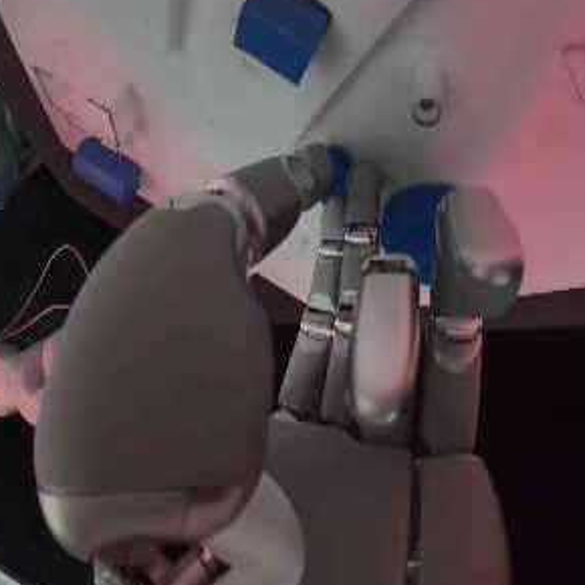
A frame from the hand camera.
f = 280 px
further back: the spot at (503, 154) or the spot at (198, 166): the spot at (198, 166)
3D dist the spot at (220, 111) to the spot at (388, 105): 3.2 inches
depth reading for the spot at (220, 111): 4.9 inches
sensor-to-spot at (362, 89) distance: 3.5 inches
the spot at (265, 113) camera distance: 4.5 inches
